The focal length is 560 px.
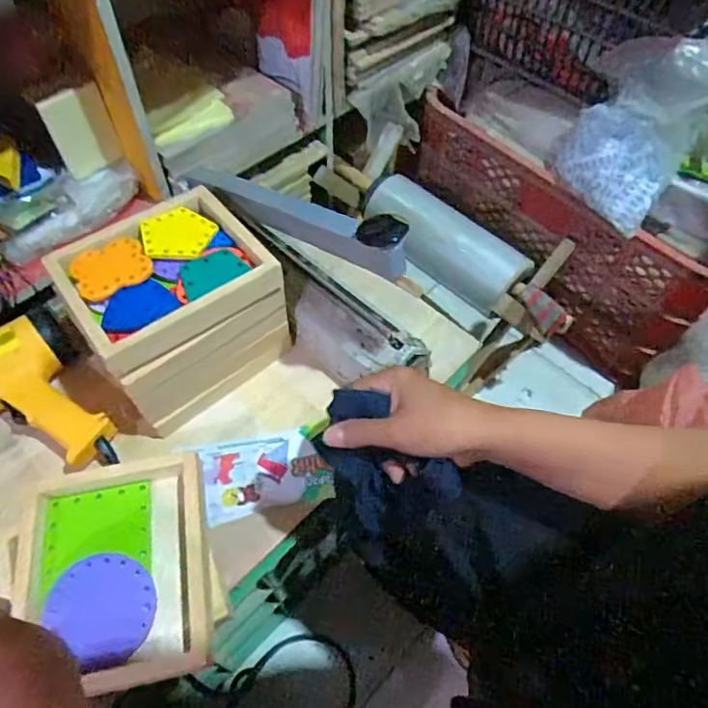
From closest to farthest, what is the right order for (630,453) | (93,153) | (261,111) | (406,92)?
(630,453) < (93,153) < (261,111) < (406,92)

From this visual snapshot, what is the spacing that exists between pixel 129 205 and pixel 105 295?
0.244m

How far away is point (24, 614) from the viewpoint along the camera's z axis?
18.58 inches

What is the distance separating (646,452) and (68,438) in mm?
526

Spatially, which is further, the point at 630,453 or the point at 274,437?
the point at 274,437

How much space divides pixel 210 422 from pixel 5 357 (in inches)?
8.68

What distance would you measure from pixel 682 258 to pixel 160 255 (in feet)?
2.340

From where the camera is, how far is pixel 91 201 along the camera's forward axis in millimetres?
704

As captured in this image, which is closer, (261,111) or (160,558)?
(160,558)

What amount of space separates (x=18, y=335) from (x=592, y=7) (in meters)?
0.893

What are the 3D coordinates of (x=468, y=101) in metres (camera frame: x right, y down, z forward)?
(0.204, -0.451, 1.001)

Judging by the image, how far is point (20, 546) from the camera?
0.501 metres

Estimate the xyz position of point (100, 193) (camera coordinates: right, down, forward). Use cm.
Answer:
(-31.8, -20.2, 70.3)

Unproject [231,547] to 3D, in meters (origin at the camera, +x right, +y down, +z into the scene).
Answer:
(-0.122, 0.193, 0.558)

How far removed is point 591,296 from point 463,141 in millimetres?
351

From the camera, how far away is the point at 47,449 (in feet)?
1.984

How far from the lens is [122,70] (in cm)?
59.9

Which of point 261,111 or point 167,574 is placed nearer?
point 167,574

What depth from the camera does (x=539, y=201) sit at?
3.081ft

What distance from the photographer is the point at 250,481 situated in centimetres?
59.2

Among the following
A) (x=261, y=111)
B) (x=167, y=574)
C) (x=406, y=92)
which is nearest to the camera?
(x=167, y=574)

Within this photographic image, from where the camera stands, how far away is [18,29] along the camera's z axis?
585 millimetres

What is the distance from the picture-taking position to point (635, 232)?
81.6 cm
